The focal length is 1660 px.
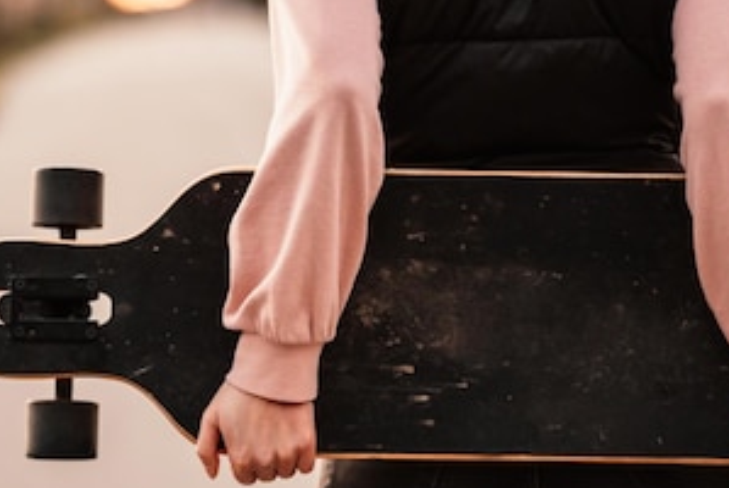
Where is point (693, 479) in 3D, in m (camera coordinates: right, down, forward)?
(0.38, 0.27, 1.92)

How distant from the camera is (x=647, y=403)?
1896mm

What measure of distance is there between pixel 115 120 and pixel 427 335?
19.4m

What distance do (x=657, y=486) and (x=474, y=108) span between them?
0.48m

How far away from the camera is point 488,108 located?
6.22ft

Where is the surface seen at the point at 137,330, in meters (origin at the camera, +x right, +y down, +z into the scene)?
(-0.27, 0.10, 1.97)

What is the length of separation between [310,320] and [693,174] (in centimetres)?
45

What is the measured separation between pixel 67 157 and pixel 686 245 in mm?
15847

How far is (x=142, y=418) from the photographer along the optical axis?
8.14 m

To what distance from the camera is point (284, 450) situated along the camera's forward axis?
6.00 ft

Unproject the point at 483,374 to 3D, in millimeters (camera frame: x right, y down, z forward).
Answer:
(138, 151, 1922)

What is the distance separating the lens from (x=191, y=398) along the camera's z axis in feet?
6.34

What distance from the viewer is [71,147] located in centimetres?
1853

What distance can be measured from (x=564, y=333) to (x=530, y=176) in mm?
191

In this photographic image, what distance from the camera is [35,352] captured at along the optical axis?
1997mm

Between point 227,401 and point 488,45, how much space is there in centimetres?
49

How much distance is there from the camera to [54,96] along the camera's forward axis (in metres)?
25.2

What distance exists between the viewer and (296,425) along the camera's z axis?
1831 mm
